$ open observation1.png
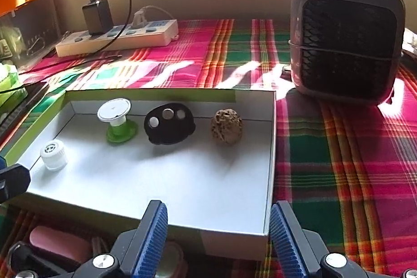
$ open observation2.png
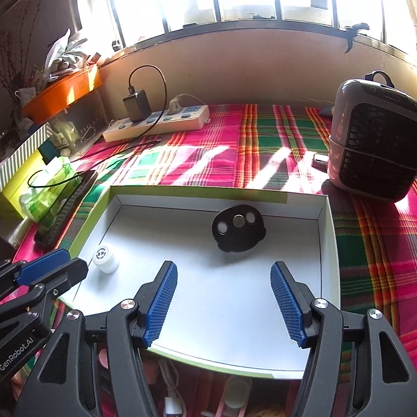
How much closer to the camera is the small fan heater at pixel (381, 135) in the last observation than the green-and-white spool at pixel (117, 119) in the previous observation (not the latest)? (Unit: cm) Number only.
12
